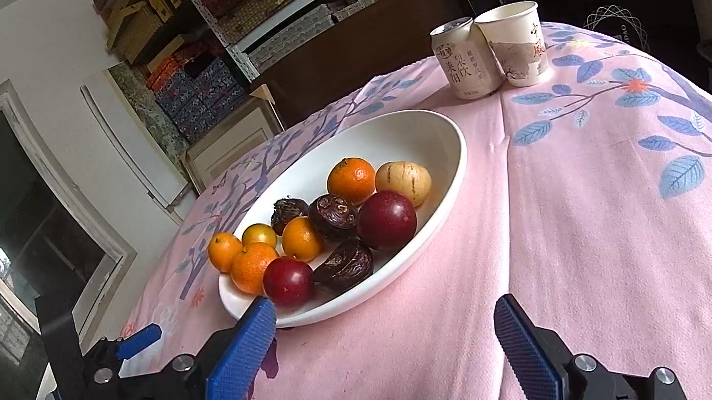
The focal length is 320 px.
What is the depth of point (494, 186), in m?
0.223
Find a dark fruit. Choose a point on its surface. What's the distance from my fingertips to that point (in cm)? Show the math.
Where the fingertips would meet: pixel (388, 301), depth ~ 12.9 cm
Dark fruit: pixel (388, 222), depth ~ 19.5 cm
Forward = object depth - fingertip depth = 19.5 - 12.9 = 6.6 cm
Right of the fingertips ~ 0.0 cm
Down from the fingertips ~ -3.2 cm
Distance = sqrt(forward**2 + right**2 + down**2) = sqrt(6.6**2 + 0.0**2 + (-3.2)**2) = 7.3 cm
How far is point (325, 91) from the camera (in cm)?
117.4
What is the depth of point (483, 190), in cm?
22.6
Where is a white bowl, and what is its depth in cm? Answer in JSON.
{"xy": [425, 137], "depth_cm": 29.0}
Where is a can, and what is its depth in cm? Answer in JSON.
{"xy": [461, 49], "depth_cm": 30.1}
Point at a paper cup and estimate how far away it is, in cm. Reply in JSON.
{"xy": [513, 33], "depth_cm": 25.7}
